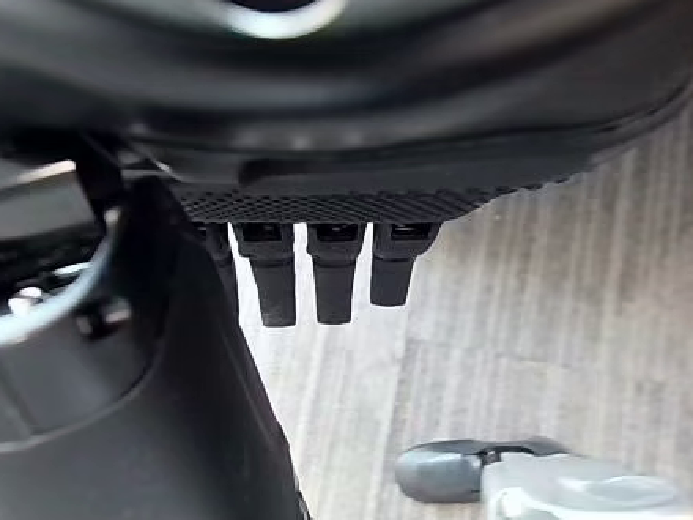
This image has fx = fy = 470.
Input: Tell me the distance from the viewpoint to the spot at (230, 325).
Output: It's roughly 70 mm from the lens.
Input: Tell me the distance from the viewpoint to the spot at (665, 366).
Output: It's roughly 566 mm from the lens.
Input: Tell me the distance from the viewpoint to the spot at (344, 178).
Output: It's roughly 73 mm from the lens.
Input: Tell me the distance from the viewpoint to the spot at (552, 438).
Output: It's roughly 555 mm from the lens.
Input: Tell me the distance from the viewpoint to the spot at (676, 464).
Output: It's roughly 545 mm from the lens.
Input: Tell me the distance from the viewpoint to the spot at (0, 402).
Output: It's roughly 44 mm from the lens.
